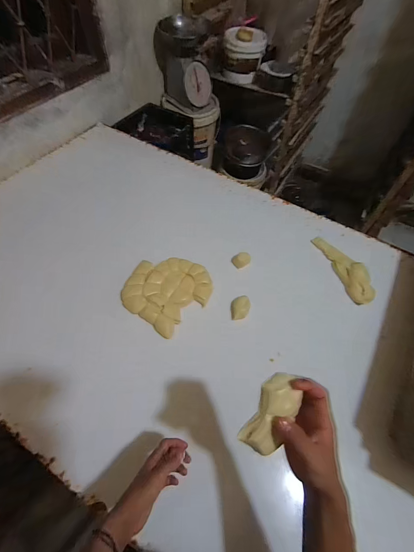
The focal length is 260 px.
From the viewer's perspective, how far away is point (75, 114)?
108.9 centimetres

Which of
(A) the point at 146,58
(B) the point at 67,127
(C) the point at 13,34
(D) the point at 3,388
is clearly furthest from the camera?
(A) the point at 146,58

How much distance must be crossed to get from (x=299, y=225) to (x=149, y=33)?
1127 millimetres

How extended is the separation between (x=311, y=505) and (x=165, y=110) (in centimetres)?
159.6

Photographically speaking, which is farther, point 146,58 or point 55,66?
point 146,58

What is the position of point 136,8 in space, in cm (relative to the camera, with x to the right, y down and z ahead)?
(-29.2, -109.7, 110.8)

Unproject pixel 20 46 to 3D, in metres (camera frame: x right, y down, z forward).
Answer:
(-0.602, -0.738, 0.859)

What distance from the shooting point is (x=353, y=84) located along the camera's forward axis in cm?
162.6

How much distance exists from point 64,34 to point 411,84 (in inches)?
66.41

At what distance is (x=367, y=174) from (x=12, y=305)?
2.149m

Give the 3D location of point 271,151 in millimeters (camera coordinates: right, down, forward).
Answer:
(379, -734, 1572)

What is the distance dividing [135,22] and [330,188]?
5.280 ft

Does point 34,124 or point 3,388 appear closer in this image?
point 3,388

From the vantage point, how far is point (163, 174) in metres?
1.097

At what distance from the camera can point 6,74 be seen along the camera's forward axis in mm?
862

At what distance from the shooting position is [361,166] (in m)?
1.835

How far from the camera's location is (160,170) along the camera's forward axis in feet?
3.606

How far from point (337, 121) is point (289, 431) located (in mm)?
2094

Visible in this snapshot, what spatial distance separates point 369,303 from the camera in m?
0.710

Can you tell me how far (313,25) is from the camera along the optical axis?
1112 millimetres

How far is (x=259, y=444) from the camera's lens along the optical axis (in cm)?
29.7

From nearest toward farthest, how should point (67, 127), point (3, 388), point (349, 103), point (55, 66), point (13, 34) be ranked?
point (3, 388), point (13, 34), point (55, 66), point (67, 127), point (349, 103)

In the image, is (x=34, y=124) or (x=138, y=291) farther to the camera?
(x=34, y=124)
